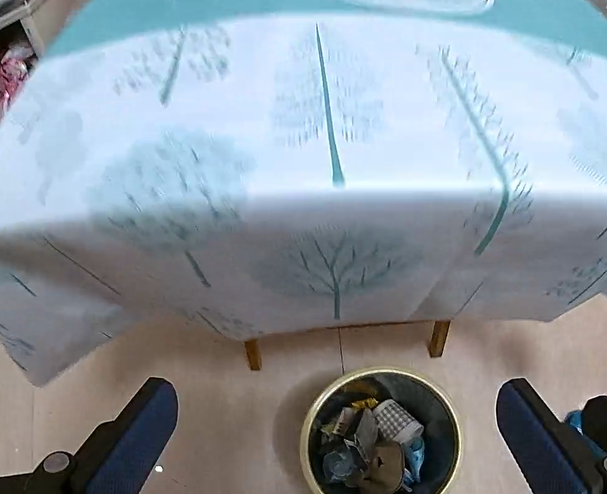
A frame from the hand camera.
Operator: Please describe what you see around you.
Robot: A table draped with a pale cloth with a teal tree pattern stands on a light tiled floor. In front of it is a round bin with a gold-coloured rim, holding assorted rubbish. Two dark gripper fingers reach in from the lower left and right.
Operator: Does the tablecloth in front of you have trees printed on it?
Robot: Yes, the tablecloth is printed with trees.
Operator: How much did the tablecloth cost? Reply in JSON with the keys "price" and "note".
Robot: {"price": null, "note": "The price of the tablecloth can't be told from the photo."}
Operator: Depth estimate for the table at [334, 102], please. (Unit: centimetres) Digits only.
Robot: 20.6
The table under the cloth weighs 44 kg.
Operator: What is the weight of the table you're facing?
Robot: 44 kg
